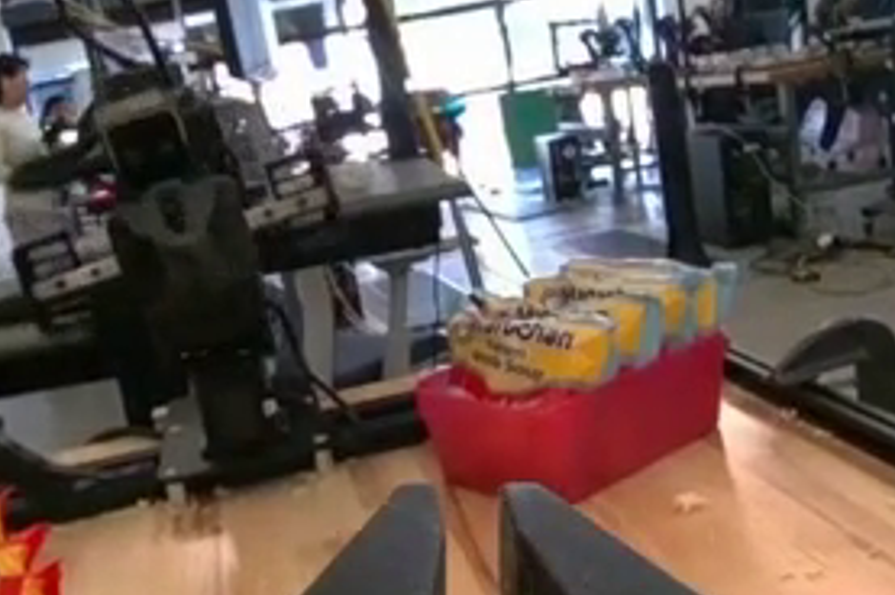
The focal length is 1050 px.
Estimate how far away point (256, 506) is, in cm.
70.7
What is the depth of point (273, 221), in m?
0.614
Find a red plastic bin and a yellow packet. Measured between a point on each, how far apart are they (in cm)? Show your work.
Red plastic bin: at (570, 444), depth ≈ 61.3 cm
Yellow packet: at (557, 292), depth ≈ 70.4 cm
Gap across the image ≈ 9.3 cm
Depth gap = 70.4 - 61.3 = 9.1 cm
Distance = sqrt(gap across the image^2 + depth gap^2) = sqrt(9.3^2 + 9.1^2) = 13.0 cm
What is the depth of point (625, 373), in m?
0.637
